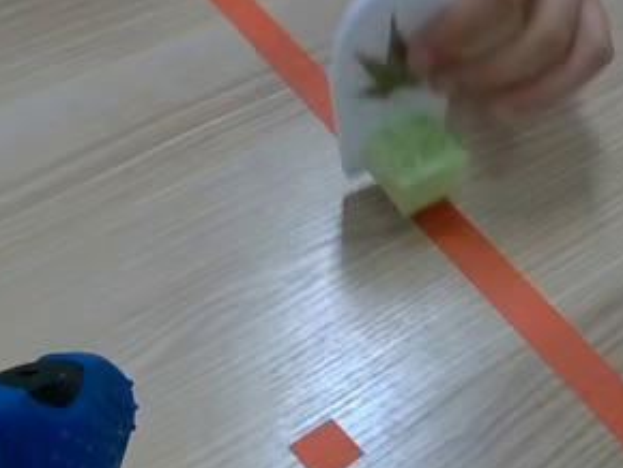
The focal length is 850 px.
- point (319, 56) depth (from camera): 417 mm
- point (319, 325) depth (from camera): 323 mm
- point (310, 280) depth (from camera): 336 mm
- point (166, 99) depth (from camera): 405 mm
